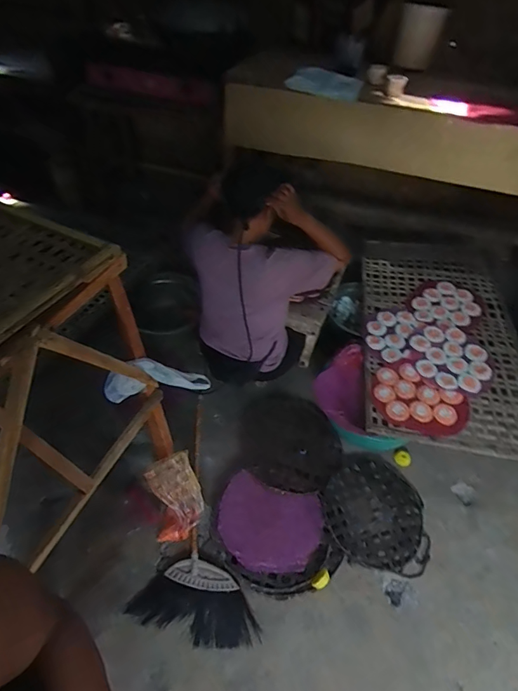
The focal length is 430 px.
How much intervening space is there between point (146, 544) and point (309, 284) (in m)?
0.99

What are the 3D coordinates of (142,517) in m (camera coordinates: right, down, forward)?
(-0.387, 0.570, 1.416)

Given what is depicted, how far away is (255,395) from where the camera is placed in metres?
1.73

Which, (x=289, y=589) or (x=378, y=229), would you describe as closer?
(x=289, y=589)

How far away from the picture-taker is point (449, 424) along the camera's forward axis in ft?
4.80

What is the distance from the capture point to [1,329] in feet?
2.23

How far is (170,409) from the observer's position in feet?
5.74

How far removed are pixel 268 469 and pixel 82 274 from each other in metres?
0.99

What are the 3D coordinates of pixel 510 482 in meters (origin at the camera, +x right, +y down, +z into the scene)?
(0.930, 0.506, 1.580)

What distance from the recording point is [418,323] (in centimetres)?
176.9

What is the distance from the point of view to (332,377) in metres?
1.62

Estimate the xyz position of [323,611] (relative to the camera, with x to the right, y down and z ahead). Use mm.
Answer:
(188, 775, 1244)

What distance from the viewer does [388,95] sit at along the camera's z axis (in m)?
1.63

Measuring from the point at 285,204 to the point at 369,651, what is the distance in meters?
1.28

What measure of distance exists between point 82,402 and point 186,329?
599 mm

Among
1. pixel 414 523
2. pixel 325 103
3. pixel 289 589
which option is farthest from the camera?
pixel 325 103

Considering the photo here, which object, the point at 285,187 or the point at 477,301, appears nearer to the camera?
the point at 285,187

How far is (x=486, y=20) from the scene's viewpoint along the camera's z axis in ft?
5.72

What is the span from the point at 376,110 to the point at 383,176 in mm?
362

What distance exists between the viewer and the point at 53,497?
1429 millimetres

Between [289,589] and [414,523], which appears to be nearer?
[289,589]

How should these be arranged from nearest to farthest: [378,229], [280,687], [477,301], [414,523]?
[280,687] → [414,523] → [477,301] → [378,229]

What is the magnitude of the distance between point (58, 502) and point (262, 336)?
2.919 ft
